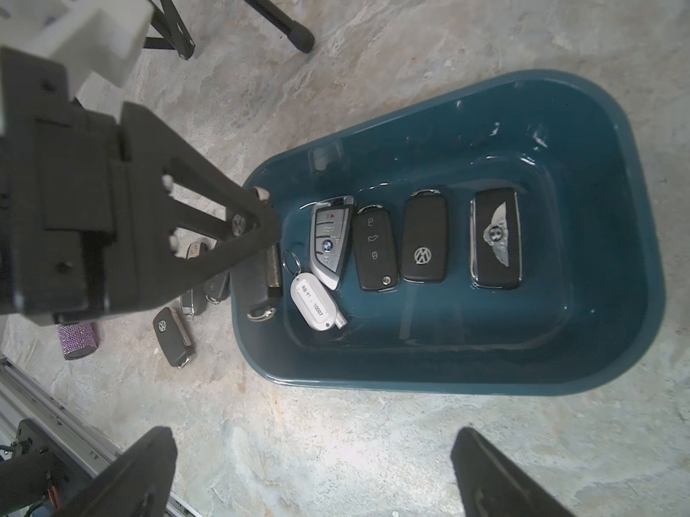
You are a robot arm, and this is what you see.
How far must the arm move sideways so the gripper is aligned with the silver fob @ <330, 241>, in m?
0.013 to the right

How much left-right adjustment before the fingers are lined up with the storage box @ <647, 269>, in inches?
5.9 to the right

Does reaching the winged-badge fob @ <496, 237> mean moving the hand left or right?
right

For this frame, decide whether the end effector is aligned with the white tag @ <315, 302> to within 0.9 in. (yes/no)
No

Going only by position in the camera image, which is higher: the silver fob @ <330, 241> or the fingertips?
The silver fob @ <330, 241>

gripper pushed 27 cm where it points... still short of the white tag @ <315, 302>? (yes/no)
No

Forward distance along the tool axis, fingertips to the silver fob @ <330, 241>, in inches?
7.1

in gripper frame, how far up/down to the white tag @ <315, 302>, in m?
0.053 down

